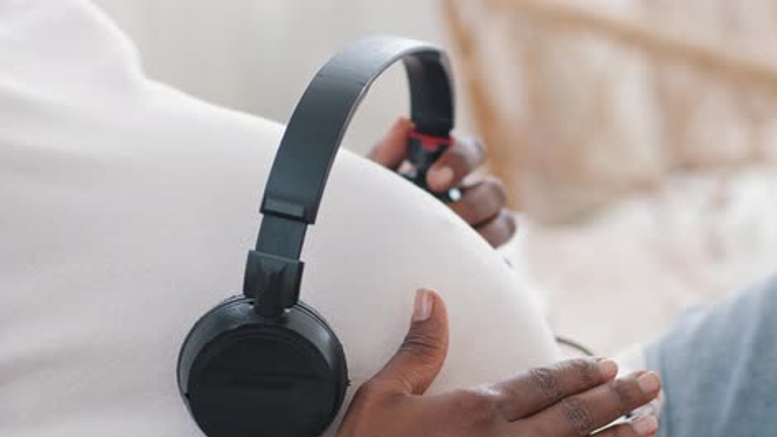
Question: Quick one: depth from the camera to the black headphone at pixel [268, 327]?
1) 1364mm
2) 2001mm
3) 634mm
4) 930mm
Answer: 3) 634mm

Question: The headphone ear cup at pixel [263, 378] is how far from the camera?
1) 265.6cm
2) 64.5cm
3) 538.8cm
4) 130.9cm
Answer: 2) 64.5cm

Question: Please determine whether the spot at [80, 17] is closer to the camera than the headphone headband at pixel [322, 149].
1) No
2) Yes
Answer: 1) No

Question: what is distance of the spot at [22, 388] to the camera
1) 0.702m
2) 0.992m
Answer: 1) 0.702m

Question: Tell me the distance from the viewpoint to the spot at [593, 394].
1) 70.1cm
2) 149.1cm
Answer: 1) 70.1cm

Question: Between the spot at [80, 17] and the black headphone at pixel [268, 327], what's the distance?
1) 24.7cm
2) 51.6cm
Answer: 1) 24.7cm

